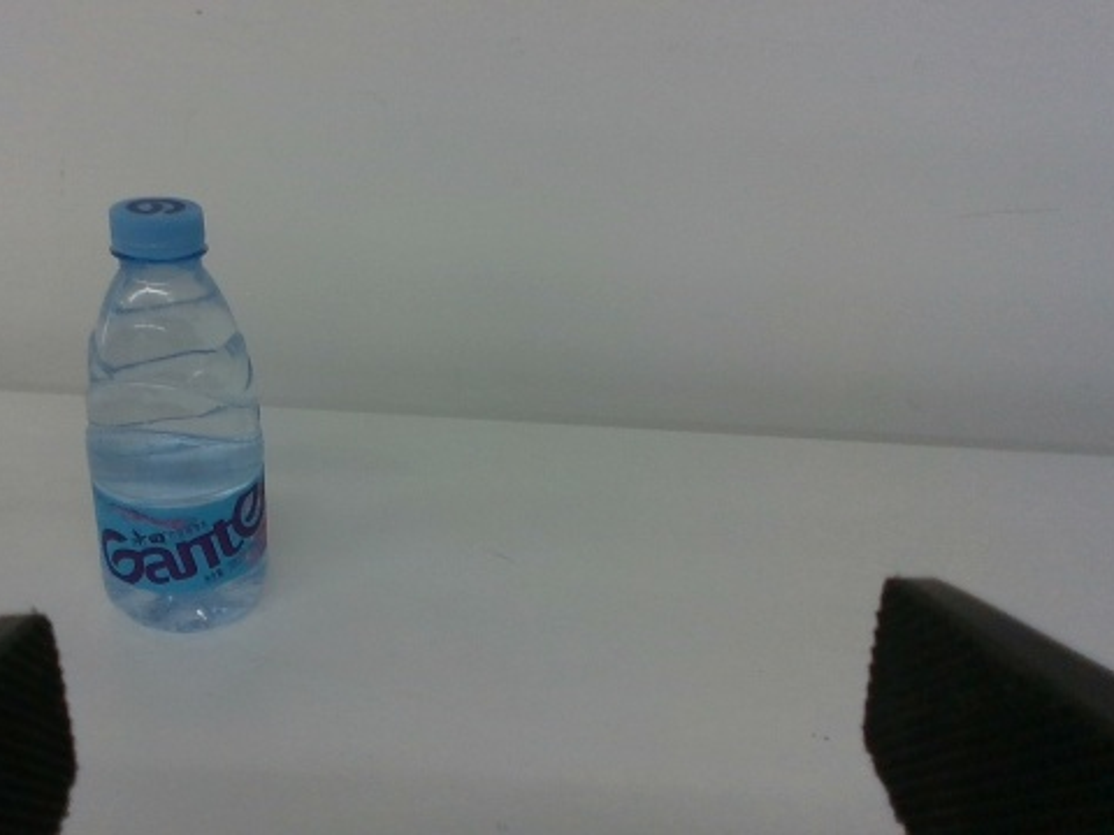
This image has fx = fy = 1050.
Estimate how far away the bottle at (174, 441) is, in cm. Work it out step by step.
Real size ≈ 17.1 cm
Endpoints: (152, 197), (191, 629)
Apparent size = √((191 − 152)² + (629 − 197)²) = 434 px
Depth = focal length × real size / apparent size = 1050 × 17.1 / 434 = 41.4 cm
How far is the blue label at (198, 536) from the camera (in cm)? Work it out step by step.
Real size ≈ 6.5 cm
Endpoints: (101, 542), (265, 533)
Apparent size = √((265 − 101)² + (542 − 533)²) = 164 px
Depth = focal length × real size / apparent size = 1050 × 6.5 / 164 = 41.6 cm
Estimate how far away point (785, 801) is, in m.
0.36
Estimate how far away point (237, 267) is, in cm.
62.4
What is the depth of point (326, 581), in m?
0.46
